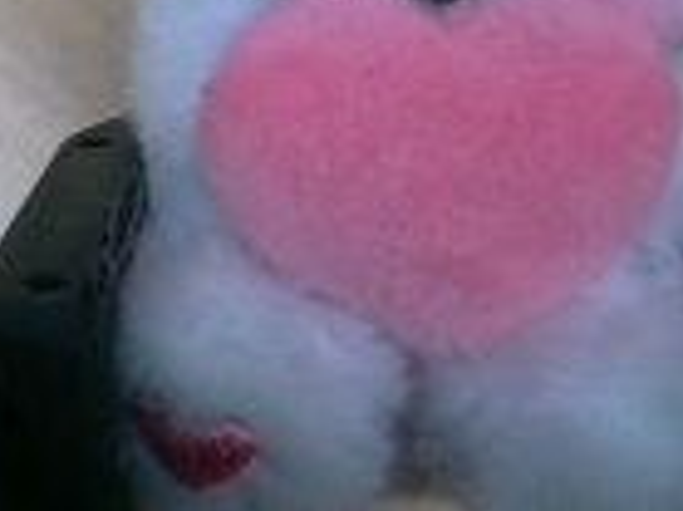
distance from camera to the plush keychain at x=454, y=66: 59 millimetres
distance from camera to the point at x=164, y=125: 72 millimetres
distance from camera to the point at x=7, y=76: 142 millimetres
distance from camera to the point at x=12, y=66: 142 millimetres
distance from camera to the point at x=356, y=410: 69 millimetres
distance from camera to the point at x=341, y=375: 68 millimetres
